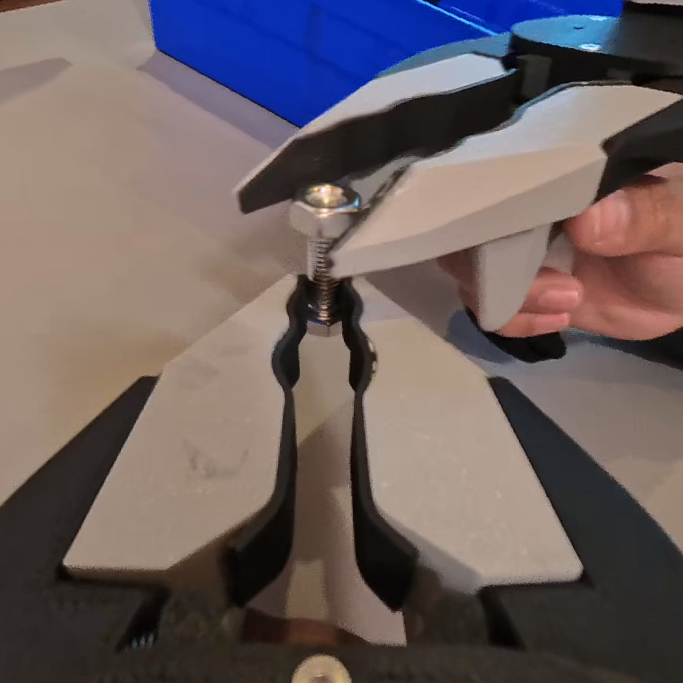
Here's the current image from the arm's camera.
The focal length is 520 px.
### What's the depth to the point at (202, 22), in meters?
0.335 meters

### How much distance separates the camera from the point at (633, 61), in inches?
5.7 inches

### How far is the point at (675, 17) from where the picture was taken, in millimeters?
173 millimeters

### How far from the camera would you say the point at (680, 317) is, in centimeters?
21.1 centimeters

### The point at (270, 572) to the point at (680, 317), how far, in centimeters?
20.2 centimeters

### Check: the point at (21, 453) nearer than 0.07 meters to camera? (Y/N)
N

